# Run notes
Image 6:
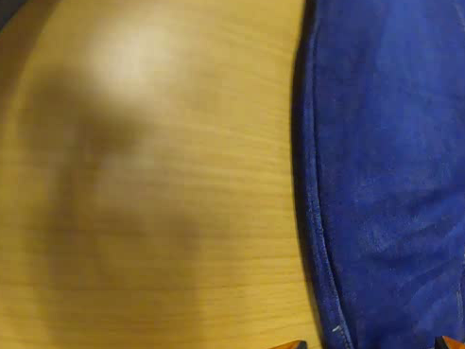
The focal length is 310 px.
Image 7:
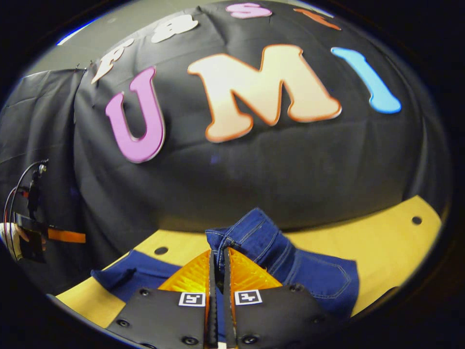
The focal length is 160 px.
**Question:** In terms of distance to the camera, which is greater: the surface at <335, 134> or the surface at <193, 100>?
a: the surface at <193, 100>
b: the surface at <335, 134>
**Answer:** a

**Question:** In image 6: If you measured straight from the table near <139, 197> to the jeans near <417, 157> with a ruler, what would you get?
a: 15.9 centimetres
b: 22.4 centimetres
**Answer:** a

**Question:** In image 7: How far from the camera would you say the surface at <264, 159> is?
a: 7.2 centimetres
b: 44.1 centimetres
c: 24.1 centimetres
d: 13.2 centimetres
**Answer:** b

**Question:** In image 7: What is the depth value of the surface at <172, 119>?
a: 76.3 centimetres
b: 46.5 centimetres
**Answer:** b

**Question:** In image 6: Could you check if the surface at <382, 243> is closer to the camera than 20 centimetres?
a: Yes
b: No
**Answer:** a

